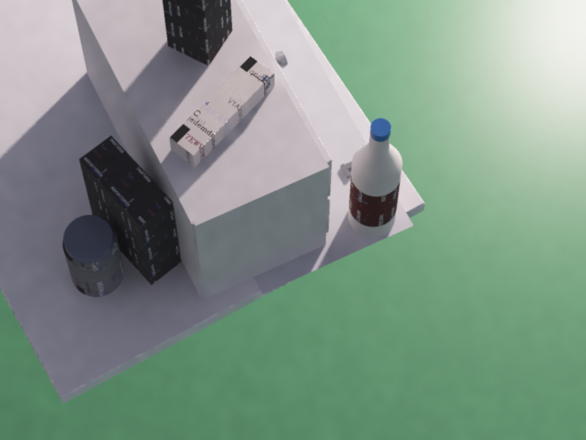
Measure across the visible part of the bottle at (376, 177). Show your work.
Physical size ≈ 7.4 cm
Edge pixels: (351, 175), (400, 179)
Size in pixels = √((400 − 351)² + (179 − 175)²) = 49 px
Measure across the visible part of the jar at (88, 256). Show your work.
Physical size ≈ 8.0 cm
Edge pixels: (67, 263), (119, 248)
Size in pixels = √((119 − 67)² + (263 − 248)²) = 54 px
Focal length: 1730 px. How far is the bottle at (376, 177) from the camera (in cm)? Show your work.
Distance = focal length × physical size ÷ size in pixels = 1730 × 7.4 ÷ 49 = 261.3 cm
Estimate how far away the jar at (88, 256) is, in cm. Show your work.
Distance = focal length × physical size ÷ size in pixels = 1730 × 8.0 ÷ 54 = 256.3 cm
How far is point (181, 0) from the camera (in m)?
2.447
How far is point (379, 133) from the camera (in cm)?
250.0
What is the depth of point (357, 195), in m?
2.649
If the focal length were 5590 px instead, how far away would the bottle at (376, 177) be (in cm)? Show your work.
Distance = focal length × physical size ÷ size in pixels = 5590 × 7.4 ÷ 49 = 844.2 cm
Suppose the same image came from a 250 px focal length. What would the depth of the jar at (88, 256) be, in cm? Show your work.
Distance = focal length × physical size ÷ size in pixels = 250 × 8.0 ÷ 54 = 37.0 cm
